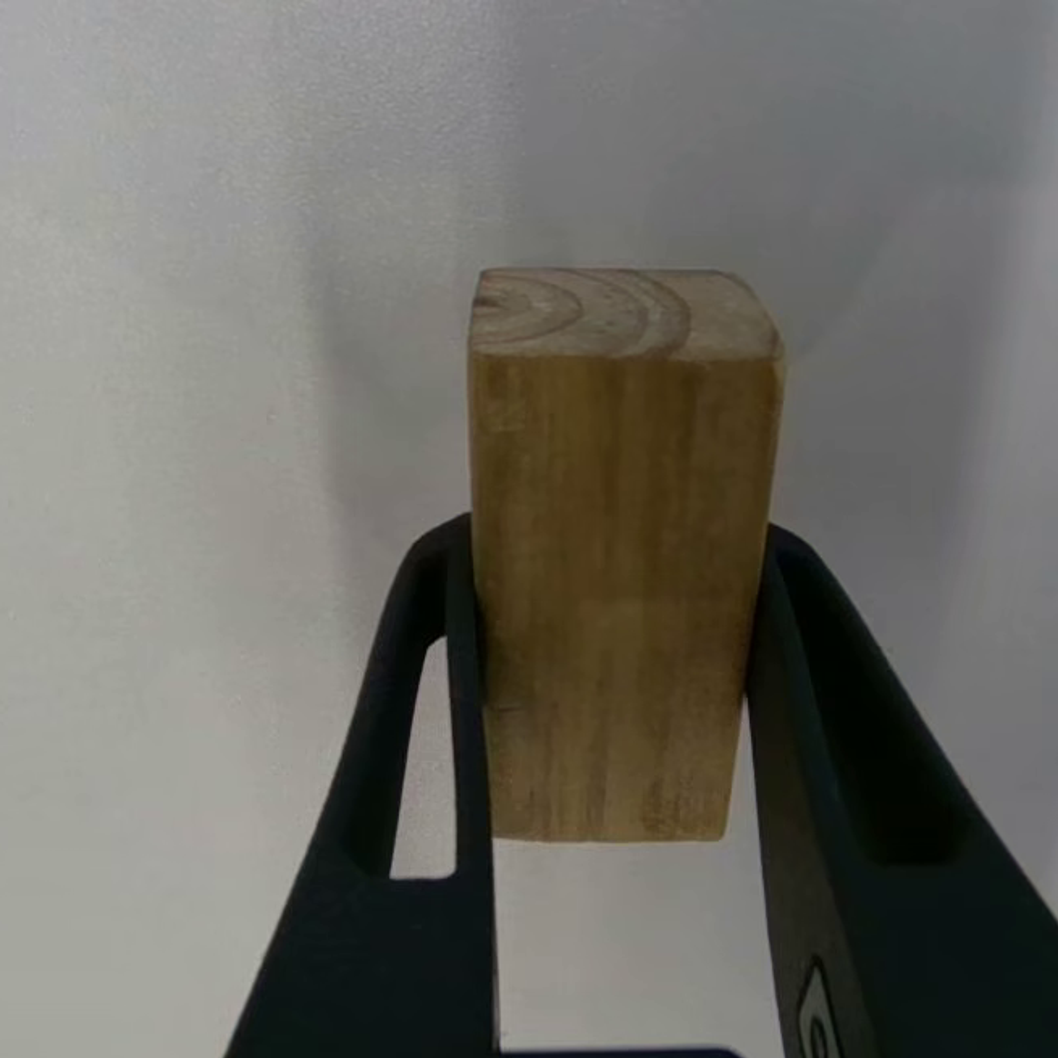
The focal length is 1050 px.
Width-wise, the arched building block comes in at 28 millimetres.
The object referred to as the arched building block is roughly 63 millimetres long.
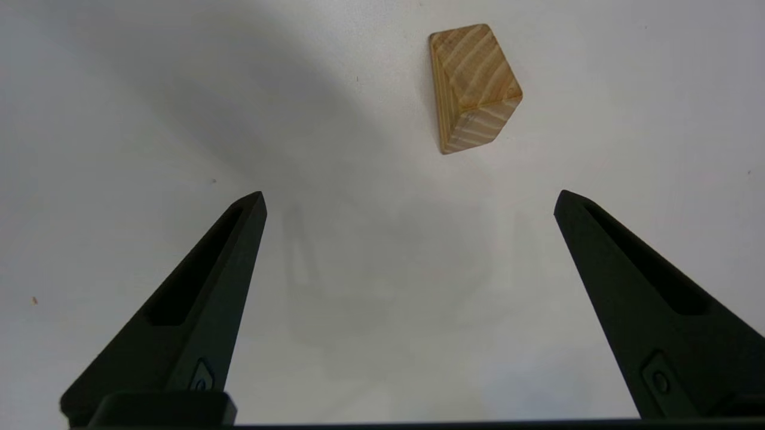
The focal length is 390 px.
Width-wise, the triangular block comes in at 31 millimetres.
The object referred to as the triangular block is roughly 47 millimetres long.
